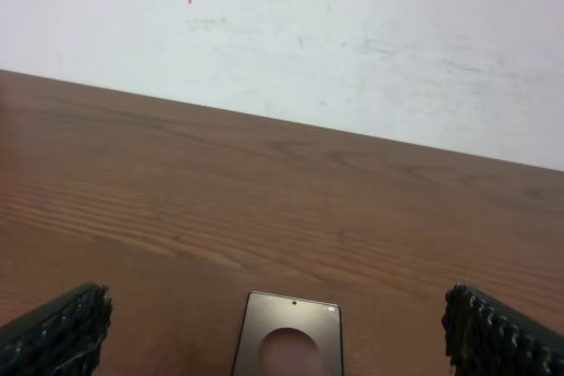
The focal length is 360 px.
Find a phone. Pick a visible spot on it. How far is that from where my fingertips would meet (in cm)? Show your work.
Where the fingertips would meet: at (276, 305), depth ≈ 9.5 cm
Phone: at (291, 344), depth ≈ 26.3 cm
Ahead = object depth − fingertip depth = 26.3 − 9.5 = 16.8 cm
Right of the fingertips ≈ 0.9 cm
Down from the fingertips ≈ 8.9 cm
Total distance = √(ahead² + right² + down²) = √(16.8² + 0.9² + 8.9²) = 19.0 cm
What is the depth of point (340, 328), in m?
0.275
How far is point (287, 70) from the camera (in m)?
0.579
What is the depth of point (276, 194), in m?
0.429
